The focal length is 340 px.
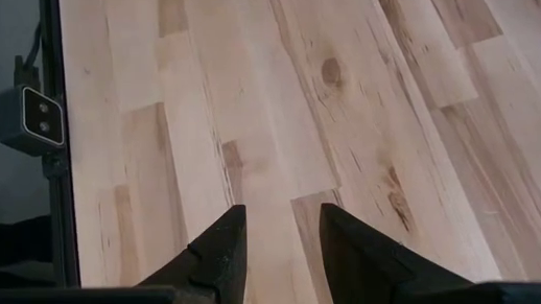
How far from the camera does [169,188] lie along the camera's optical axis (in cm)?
28.7

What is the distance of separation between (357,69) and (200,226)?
0.19 metres

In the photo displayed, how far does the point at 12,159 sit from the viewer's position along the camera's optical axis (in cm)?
120.1

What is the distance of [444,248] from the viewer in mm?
256

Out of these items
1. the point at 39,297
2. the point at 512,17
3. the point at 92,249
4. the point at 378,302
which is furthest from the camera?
the point at 512,17

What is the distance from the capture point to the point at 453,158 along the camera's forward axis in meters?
0.28

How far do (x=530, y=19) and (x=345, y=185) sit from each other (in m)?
0.22

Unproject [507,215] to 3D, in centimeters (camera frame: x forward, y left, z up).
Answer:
(26.0, -17.7, -4.8)

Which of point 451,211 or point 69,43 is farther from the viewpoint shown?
point 69,43

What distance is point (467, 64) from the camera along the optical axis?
30.2 centimetres

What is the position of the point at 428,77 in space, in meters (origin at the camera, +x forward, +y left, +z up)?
(0.300, -0.136, 0.064)

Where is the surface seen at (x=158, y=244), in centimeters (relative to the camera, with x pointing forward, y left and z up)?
(27.2, 9.3, -7.7)

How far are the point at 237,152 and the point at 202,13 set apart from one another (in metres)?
0.15

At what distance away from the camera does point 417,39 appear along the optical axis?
31.3 centimetres

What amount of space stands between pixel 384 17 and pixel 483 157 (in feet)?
0.50

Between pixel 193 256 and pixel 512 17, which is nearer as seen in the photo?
pixel 193 256

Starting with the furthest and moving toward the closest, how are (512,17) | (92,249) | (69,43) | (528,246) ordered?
(69,43), (512,17), (92,249), (528,246)

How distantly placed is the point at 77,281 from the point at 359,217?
0.771ft

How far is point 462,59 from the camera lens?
303 mm

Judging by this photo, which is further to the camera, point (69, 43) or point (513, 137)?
point (69, 43)

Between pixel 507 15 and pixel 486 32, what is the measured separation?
0.03 metres

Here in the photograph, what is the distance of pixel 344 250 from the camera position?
8.2 centimetres

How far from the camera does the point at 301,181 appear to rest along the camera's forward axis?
0.28m
